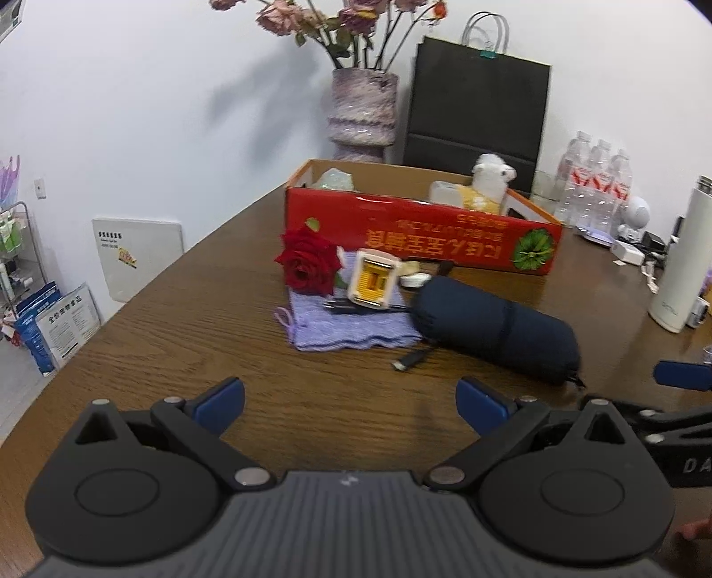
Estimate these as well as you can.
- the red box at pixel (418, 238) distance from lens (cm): 33.6
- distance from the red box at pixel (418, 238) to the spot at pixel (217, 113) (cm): 62.3
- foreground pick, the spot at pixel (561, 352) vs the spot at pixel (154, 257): spot at pixel (561, 352)
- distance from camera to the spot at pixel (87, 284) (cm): 101.2
